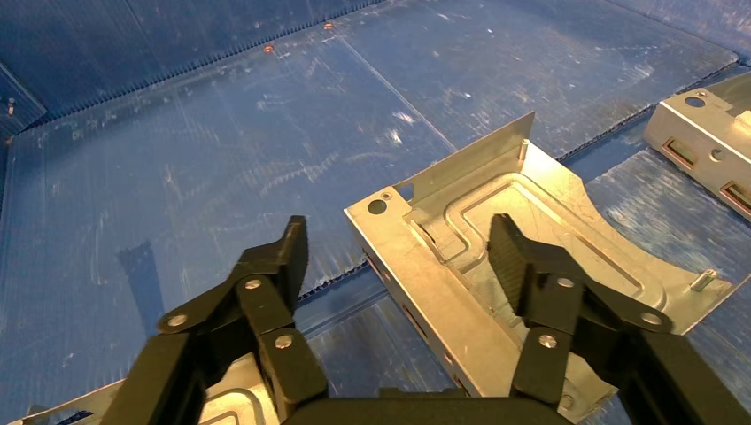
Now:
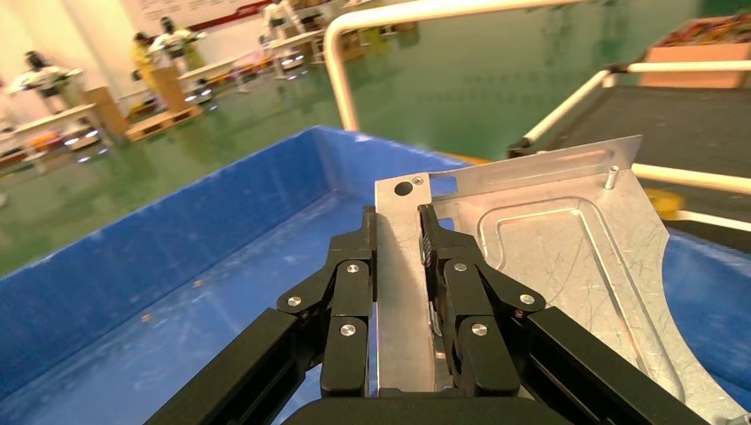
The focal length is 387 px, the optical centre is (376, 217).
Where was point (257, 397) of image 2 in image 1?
on the gripper
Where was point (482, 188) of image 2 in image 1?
moved
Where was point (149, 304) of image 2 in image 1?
[273, 37]
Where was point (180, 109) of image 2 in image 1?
out of view
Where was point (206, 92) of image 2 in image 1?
out of view
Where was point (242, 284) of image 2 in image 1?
[382, 33]
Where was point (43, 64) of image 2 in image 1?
out of view
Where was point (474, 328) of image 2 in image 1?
on the gripper
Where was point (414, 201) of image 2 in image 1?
moved
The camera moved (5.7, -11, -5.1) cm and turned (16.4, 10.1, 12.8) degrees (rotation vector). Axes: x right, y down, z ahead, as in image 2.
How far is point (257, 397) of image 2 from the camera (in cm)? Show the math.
Match in image 1: it moves with the camera, so can't triangulate
Depth by eye ≈ 8.8 cm
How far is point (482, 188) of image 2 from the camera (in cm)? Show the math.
Match in image 1: it moved, so can't triangulate
Depth by eye ≈ 19.7 cm
